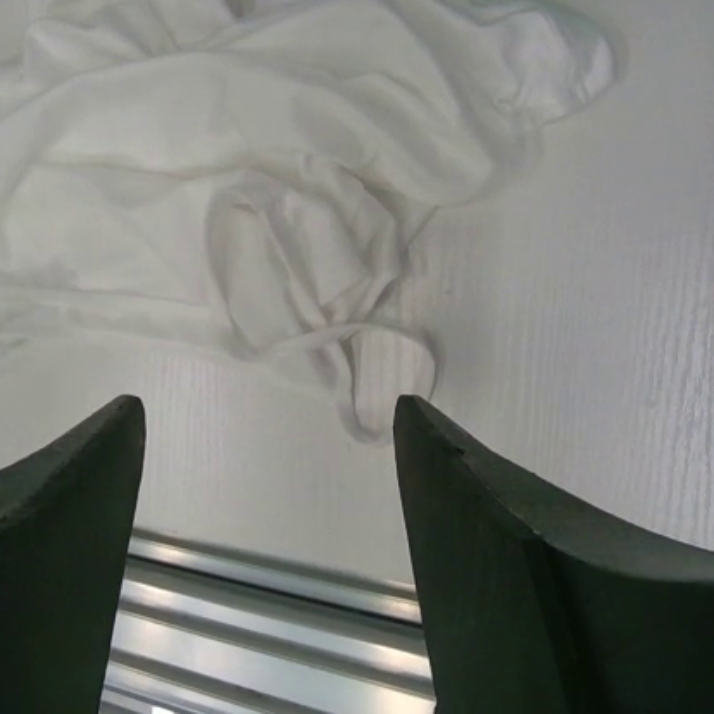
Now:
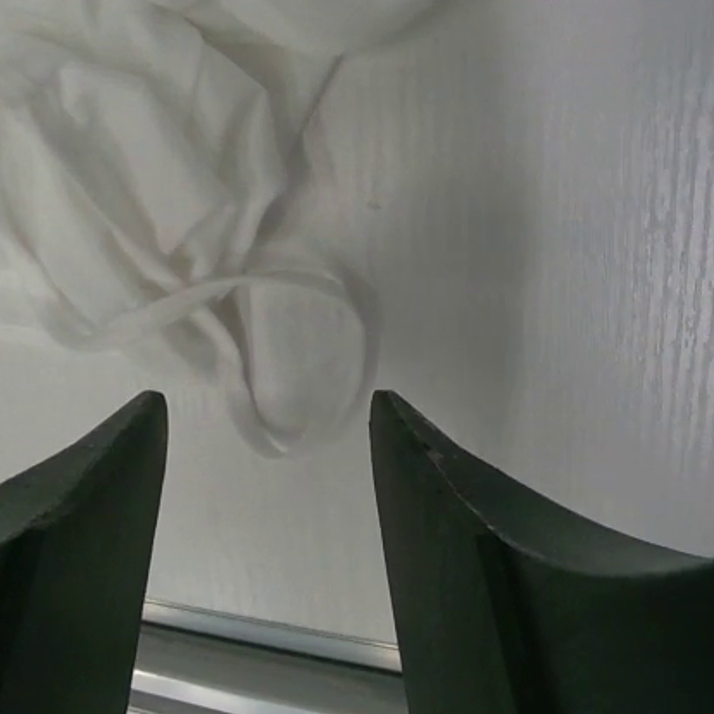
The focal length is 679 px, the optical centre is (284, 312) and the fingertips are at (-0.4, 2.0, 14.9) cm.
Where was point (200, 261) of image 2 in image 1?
[342, 311]
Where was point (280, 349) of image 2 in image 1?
[378, 374]
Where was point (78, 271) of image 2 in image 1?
[256, 311]
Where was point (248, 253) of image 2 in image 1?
[369, 311]
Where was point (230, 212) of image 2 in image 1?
[366, 285]
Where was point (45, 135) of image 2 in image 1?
[272, 228]
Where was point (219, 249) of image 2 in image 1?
[354, 306]
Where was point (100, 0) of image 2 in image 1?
[313, 161]
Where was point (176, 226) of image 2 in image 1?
[333, 289]
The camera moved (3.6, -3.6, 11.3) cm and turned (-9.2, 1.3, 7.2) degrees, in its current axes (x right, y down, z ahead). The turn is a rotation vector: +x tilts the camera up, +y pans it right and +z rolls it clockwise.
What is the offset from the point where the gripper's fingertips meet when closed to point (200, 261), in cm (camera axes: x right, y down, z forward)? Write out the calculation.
Same point in image 1: (342, 311)
Lens distortion: small
Without the rotation = (342, 311) rotated by (9.2, -1.3, -7.2) degrees = (320, 195)
Disparity in x = 320 - 200 = 120 px
Pixels from centre = 320 - 284 = 36 px
Depth = (focal length * move right - pixels from centre * move ahead) / disparity = (679 * 3.6 - 36 * 11.3) / 120 = (2444.4 - 406.8) / 120 = 2037.6 / 120 = 17.0 cm
Right of the camera = (x - centre x) * depth / focal length = (200 - 284) * 17.0 / 679 = -2.1 cm
Down from the camera = (y - centre y) * depth / focal length = (261 - 312) * 17.0 / 679 = -1.3 cm
From the fingertips = (right, down, depth) - fingertips = (-2.1, -1.3, 17.0) - (-0.4, 2.0, 14.9) = (-1.7, -3.3, 2.1) cm
Between the fingers? no
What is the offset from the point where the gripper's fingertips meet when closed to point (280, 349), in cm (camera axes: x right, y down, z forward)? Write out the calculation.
Same point in image 1: (378, 374)
Lens distortion: small
Without the rotation = (378, 374) rotated by (9.2, -1.3, -7.2) degrees = (362, 254)
Disparity in y = 254 - 349 = -95 px
Pixels from centre = 254 - 312 = -58 px
Depth = (focal length * move down - pixels from centre * move ahead) / disparity = (679 * (-3.6) - (-58) * 11.3) / (-95) = (-2444.4 - (-655.4)) / (-95) = -1789 / (-95) = 18.8 cm
Right of the camera = (x - centre x) * depth / focal length = (280 - 284) * 18.8 / 679 = -0.1 cm
Down from the camera = (y - centre y) * depth / focal length = (349 - 312) * 18.8 / 679 = 1.0 cm
From the fingertips = (right, down, depth) - fingertips = (-0.1, 1.0, 18.8) - (-0.4, 2.0, 14.9) = (0.3, -1.0, 3.9) cm
Between the fingers? no
